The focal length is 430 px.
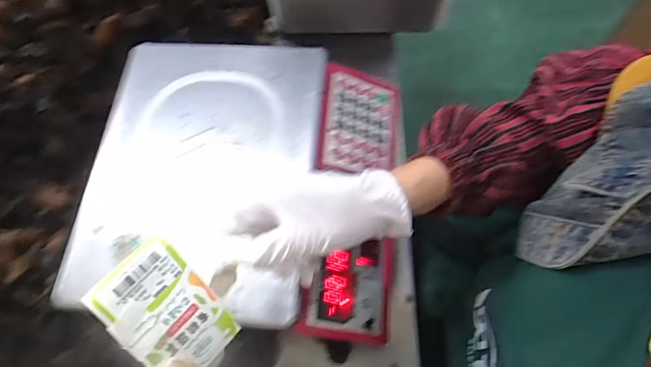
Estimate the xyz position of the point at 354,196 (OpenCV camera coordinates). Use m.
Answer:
(0.019, 0.008, 0.279)

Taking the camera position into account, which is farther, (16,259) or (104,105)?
(104,105)

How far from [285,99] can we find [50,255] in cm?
28.8

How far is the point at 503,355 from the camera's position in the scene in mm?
296

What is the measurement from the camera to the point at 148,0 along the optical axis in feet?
1.88

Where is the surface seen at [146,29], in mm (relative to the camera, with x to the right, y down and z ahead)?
(-227, -194, 534)

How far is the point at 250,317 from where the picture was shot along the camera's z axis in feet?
1.17

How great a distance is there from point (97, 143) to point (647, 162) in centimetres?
50.7

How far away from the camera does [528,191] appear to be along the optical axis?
1.132ft

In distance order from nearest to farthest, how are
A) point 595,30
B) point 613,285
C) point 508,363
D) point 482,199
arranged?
point 613,285
point 508,363
point 482,199
point 595,30

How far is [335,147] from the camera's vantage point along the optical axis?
46.5 cm

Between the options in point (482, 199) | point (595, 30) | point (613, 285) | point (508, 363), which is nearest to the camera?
point (613, 285)

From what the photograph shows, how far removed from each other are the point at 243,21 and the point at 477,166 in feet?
1.24

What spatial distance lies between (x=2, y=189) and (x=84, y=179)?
7.8 cm

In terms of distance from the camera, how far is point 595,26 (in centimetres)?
164.7

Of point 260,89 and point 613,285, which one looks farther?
point 260,89

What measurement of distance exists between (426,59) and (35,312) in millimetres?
1404

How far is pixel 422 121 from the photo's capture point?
1.54m

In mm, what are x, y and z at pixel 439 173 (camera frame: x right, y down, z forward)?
(83, -7, 316)

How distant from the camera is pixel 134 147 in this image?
0.45m

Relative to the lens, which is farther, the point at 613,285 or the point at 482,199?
the point at 482,199

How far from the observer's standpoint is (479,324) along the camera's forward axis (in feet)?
1.13

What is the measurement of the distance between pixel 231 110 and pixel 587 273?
347 mm
